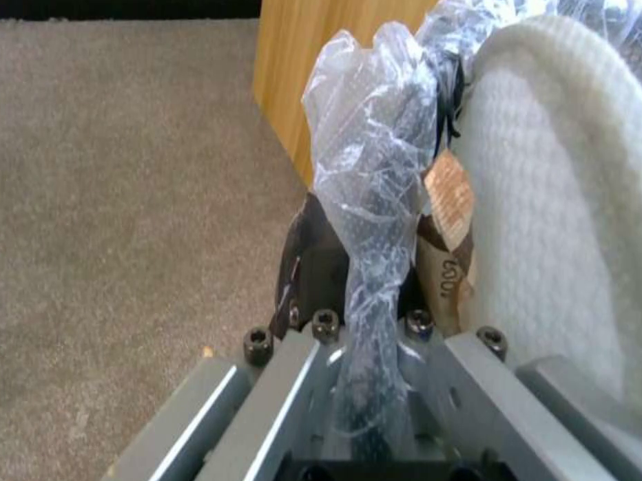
how far is it the spot at pixel (x=10, y=327) to the spot at pixel (x=184, y=80)
Options: 716 millimetres | 465 millimetres | 303 millimetres | 1101 millimetres
-> 465 millimetres
i need the depth for the spot at pixel (x=61, y=166)
Options: 510 millimetres | 238 millimetres | 348 millimetres
-> 510 millimetres
For this image, determine the depth of the spot at pixel (x=193, y=223).
Options: 528 millimetres | 2417 millimetres | 1129 millimetres | 5172 millimetres
-> 528 millimetres
Verify: the spot at pixel (x=153, y=429) has smaller depth from the camera than the spot at pixel (x=162, y=118).
Options: Yes | No
-> Yes
Depth of the spot at pixel (x=10, y=327) from the viewer?
Options: 223 millimetres | 382 millimetres
-> 382 millimetres
What is the true 3D distance from the spot at pixel (x=162, y=118) to the spot at pixel (x=213, y=420)?
Options: 650 millimetres | 1025 millimetres | 1616 millimetres | 412 millimetres
-> 650 millimetres
Which is closest to the camera between the spot at pixel (x=184, y=80) and the spot at pixel (x=213, y=420)?
Options: the spot at pixel (x=184, y=80) | the spot at pixel (x=213, y=420)
-> the spot at pixel (x=213, y=420)
